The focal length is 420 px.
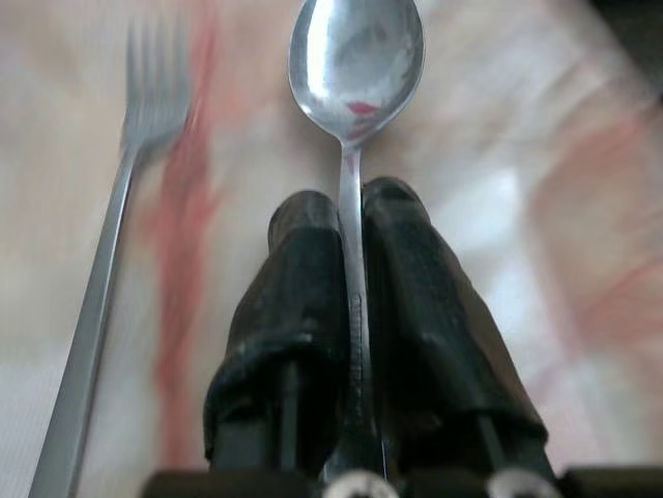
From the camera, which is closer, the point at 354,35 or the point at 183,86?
the point at 354,35

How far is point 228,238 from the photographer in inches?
4.33

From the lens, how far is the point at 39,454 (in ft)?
0.282

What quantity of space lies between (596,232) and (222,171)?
0.101m

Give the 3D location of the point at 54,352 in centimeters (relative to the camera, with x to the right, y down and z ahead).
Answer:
(-6.5, 2.5, 9.9)

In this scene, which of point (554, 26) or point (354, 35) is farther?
point (554, 26)

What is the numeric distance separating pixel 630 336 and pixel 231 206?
0.328ft

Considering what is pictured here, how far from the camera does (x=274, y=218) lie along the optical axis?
10.7cm

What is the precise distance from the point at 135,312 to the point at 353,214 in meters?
0.059

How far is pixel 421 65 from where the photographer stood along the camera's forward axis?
0.415ft

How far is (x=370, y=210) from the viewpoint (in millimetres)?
99

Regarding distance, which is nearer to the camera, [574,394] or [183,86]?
[574,394]

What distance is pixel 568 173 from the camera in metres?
0.113

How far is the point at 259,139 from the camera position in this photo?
12.6cm

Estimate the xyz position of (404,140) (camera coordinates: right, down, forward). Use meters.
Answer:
(0.022, -0.030, 0.120)

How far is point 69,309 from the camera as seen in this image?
0.105 metres

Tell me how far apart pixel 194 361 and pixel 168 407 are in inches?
0.41
